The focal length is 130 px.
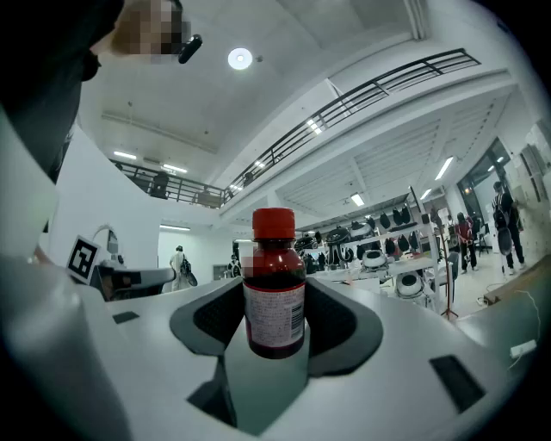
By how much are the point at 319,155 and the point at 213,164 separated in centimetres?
548.1

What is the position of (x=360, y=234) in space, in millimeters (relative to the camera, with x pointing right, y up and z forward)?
(1090, -213, 1498)

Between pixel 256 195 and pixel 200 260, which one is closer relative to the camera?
pixel 256 195

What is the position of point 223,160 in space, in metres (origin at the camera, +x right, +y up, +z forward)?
(-2.345, 2.595, 5.382)

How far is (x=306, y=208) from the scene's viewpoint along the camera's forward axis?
4.37 metres

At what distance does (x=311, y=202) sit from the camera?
4.00 meters

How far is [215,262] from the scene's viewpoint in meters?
4.90

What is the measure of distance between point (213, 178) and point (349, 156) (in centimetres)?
648.3

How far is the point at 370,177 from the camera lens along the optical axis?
2701mm

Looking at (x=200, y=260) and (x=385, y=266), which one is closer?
(x=385, y=266)

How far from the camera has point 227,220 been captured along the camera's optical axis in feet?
13.35

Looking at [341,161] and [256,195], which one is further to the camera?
[256,195]

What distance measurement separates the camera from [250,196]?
3117mm

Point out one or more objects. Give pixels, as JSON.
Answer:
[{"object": "small bottle", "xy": [274, 289]}]

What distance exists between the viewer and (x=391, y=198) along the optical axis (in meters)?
1.25

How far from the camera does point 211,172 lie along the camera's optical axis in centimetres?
605.2

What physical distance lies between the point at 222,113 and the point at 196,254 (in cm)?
509.8

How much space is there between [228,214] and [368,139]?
3797 mm
